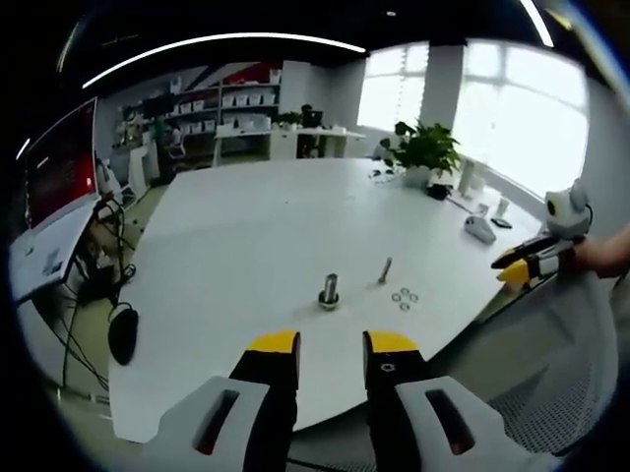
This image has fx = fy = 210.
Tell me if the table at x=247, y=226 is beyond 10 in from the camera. yes
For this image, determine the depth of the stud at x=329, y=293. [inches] 13.2
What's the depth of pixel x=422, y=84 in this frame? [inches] 93.6
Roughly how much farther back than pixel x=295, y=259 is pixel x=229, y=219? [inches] 4.3
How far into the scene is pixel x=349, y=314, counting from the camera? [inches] 13.6
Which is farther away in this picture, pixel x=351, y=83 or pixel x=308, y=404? pixel x=351, y=83
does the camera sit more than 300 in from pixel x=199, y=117 no
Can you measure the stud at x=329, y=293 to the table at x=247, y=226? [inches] 12.9
